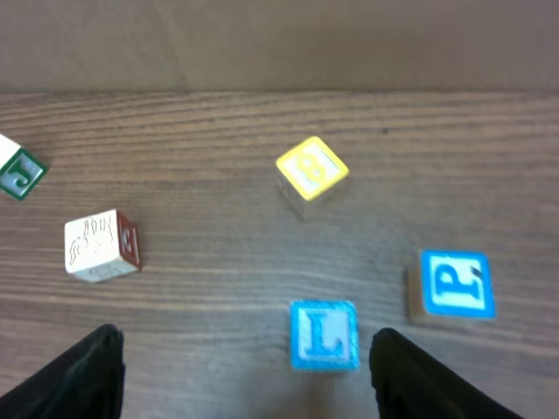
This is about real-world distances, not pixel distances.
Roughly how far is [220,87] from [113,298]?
0.164 m

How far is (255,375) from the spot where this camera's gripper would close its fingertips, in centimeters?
11.4

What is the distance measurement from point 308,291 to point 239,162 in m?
0.096

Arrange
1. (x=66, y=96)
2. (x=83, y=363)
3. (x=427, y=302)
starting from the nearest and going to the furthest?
1. (x=83, y=363)
2. (x=427, y=302)
3. (x=66, y=96)

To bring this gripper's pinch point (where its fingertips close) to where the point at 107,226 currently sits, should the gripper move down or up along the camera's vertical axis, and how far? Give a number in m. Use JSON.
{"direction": "up", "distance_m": 0.025}

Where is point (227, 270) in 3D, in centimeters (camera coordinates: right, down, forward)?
(-3.1, 3.6, 22.1)

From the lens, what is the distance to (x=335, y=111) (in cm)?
26.2

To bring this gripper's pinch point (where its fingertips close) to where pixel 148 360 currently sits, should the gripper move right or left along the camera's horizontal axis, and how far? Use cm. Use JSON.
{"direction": "left", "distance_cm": 6.6}

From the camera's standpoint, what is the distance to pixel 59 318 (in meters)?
0.215

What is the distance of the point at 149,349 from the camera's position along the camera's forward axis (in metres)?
0.205

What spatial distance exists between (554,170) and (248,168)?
184mm

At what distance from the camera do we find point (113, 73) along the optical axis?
0.271 meters

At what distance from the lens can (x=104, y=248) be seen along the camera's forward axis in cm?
19.8

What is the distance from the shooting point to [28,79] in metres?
0.287

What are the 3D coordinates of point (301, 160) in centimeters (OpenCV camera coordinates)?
(1.2, -2.7, 21.1)

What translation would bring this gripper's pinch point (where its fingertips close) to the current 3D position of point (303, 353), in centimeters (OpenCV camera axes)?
(1.7, 3.0, 7.7)

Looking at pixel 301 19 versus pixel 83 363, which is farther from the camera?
pixel 301 19

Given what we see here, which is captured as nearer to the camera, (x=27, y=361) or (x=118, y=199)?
(x=27, y=361)

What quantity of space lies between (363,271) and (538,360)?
0.299 feet

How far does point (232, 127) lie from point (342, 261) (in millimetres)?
120

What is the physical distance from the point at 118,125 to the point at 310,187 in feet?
0.525

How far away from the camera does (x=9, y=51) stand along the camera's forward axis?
259 mm

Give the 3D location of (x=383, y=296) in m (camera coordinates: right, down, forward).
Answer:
(0.056, 0.047, 0.208)

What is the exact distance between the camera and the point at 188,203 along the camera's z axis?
241mm

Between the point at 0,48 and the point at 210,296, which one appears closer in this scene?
the point at 210,296

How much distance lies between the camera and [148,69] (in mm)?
264

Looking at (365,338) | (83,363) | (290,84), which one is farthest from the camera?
(290,84)
